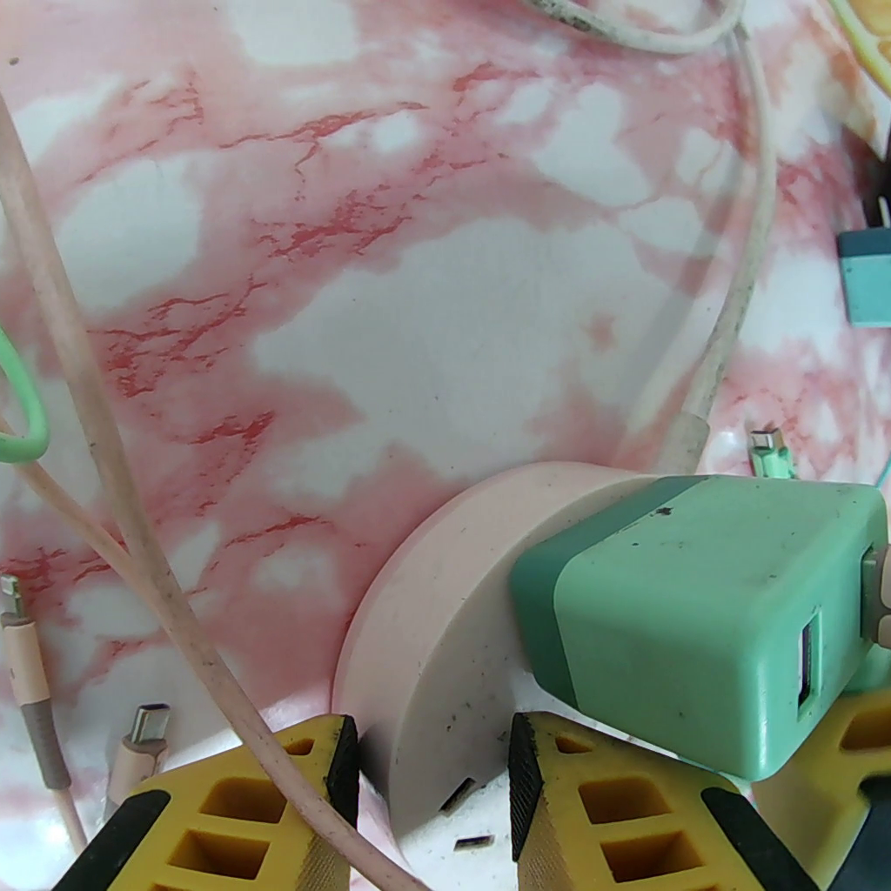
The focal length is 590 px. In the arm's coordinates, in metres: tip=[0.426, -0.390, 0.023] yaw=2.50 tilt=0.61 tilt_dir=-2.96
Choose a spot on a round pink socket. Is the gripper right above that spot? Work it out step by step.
Round pink socket: pixel (430, 626)
Where the gripper would land: (398, 719)
Offset right in the picture: about 0.002 m
Offset up in the picture: about 0.019 m
Picture right, in the arm's axes = (cos(yaw), sin(yaw)) = (cos(2.50), sin(2.50)) = (-0.801, 0.598)
Picture up, in the arm's axes = (-sin(yaw), cos(yaw)) = (-0.598, -0.801)
Move = offset right * picture right + offset up * picture up = 0.002 * (-0.801, 0.598) + 0.019 * (-0.598, -0.801) = (-0.013, -0.014) m
Target = tip + move = (0.426, -0.390) + (-0.013, -0.014) = (0.413, -0.404) m
Distance to move = sqrt((-0.013)^2 + (-0.014)^2) = 0.019 m
Lined up (within 0.02 m)? 0.019 < 0.02, so yes
